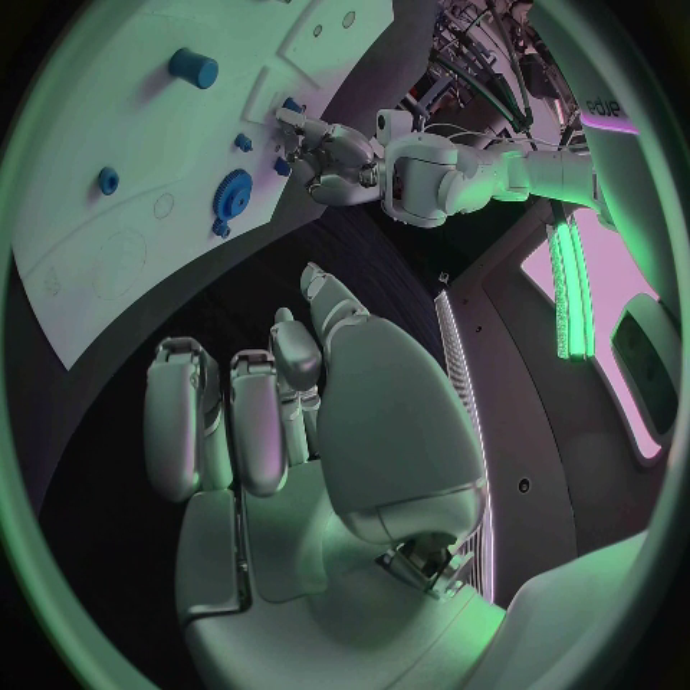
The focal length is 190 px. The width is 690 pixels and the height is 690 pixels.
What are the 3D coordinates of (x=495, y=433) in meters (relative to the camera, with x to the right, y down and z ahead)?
(1.259, 0.571, 1.210)

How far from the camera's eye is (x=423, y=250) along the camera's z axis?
2.779 metres

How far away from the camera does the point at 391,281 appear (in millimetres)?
1954

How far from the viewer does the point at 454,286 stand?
2696 millimetres

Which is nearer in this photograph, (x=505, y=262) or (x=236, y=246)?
(x=236, y=246)

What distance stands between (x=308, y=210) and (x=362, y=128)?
0.264 metres

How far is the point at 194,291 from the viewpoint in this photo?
0.274 metres

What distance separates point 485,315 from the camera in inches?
72.19

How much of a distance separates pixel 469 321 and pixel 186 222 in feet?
8.239

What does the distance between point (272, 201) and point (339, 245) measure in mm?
1257

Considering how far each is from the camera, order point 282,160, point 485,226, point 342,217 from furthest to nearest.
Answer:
point 485,226 → point 342,217 → point 282,160

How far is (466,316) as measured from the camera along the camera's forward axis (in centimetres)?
206.4

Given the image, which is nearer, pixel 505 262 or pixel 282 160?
pixel 282 160

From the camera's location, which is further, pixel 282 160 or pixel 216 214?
pixel 282 160

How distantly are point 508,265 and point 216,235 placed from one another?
2892 mm

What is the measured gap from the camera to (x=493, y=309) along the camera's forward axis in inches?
69.62

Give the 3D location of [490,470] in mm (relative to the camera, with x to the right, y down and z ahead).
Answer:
(1150, 764, 1091)

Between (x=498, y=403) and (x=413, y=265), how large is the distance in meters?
2.186

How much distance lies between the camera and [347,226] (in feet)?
5.722

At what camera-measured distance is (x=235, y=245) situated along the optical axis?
31.4 cm

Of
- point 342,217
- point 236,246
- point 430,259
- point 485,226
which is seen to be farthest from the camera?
point 430,259

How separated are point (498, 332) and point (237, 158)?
226.8 centimetres

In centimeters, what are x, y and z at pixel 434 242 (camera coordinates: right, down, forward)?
(147.7, -128.2, 264.0)
